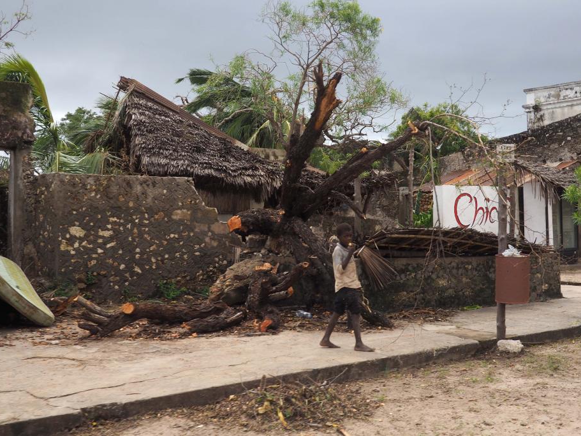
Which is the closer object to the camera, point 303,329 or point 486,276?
point 303,329

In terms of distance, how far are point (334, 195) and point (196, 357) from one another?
3.52 meters

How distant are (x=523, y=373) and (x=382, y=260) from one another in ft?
8.91

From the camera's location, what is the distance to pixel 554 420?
407 cm

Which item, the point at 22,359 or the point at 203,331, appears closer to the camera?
the point at 22,359

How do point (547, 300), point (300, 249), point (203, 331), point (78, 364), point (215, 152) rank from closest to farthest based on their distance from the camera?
1. point (78, 364)
2. point (203, 331)
3. point (300, 249)
4. point (547, 300)
5. point (215, 152)

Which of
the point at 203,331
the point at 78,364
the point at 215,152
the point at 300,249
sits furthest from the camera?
the point at 215,152

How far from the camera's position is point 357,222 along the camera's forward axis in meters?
8.99

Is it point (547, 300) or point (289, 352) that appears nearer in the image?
point (289, 352)

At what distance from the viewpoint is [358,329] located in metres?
5.85

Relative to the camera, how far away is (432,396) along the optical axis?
475 cm

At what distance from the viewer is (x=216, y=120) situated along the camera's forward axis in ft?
76.5

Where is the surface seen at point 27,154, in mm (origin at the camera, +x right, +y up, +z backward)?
(-4322, 1039, -9405)

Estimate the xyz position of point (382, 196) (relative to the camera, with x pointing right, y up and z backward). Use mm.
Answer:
(2664, 625, -16245)

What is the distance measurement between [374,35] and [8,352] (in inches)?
689

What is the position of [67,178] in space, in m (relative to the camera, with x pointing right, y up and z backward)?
(-3.18, 0.57, -8.15)

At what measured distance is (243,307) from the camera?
7452 mm

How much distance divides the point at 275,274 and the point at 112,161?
6168mm

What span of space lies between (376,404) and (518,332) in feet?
10.2

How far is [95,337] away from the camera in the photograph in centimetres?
638

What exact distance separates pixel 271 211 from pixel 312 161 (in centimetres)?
1413

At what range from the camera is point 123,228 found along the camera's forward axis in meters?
8.34

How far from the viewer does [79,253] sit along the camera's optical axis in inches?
319
